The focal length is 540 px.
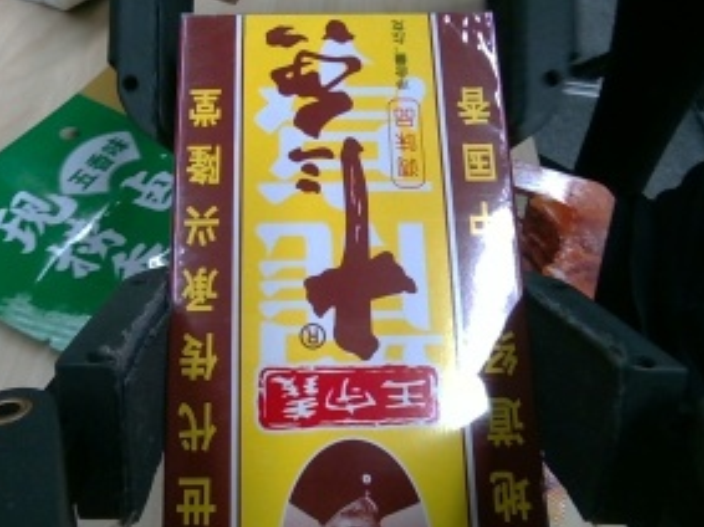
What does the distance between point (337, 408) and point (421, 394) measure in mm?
13

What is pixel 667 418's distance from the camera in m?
0.07

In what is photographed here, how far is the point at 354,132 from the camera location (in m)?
0.09

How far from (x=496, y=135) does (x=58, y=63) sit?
0.805ft

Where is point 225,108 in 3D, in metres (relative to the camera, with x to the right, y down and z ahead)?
(-0.021, -0.025, 0.087)

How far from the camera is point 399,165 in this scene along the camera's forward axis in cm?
8.7

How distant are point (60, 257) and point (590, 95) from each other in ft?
4.75

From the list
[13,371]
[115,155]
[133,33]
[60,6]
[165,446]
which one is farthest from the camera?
[60,6]

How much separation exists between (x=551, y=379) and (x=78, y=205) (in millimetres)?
177

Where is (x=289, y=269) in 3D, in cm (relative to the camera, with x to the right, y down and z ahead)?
(-1.0, 0.1, 8.2)

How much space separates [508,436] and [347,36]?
68 millimetres

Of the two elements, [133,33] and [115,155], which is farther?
[115,155]

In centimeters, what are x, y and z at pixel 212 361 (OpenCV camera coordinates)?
(-2.1, 1.5, 7.8)

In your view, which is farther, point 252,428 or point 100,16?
point 100,16

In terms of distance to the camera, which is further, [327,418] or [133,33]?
[133,33]

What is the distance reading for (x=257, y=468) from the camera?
0.07m

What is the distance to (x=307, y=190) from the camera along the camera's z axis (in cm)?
8.5

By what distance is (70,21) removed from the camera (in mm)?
272

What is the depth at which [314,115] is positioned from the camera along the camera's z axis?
88 mm

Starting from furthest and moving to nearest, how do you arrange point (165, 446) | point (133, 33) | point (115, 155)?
point (115, 155), point (133, 33), point (165, 446)

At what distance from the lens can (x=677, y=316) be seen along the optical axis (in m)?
0.28

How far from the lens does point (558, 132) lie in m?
1.29

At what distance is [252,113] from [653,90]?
43.7cm
